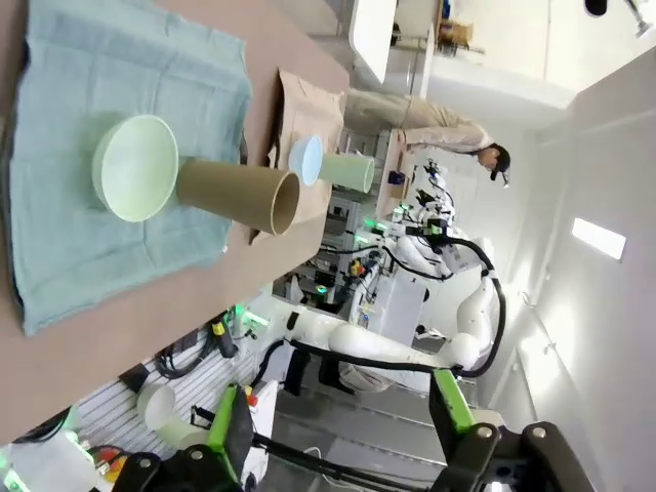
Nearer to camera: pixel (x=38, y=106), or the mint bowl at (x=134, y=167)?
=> Pixel (x=38, y=106) is closer to the camera.
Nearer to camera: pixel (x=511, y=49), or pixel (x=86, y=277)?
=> Pixel (x=86, y=277) is closer to the camera.
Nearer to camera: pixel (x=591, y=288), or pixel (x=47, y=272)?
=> Pixel (x=47, y=272) is closer to the camera.
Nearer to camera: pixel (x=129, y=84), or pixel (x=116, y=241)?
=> Pixel (x=129, y=84) is closer to the camera.
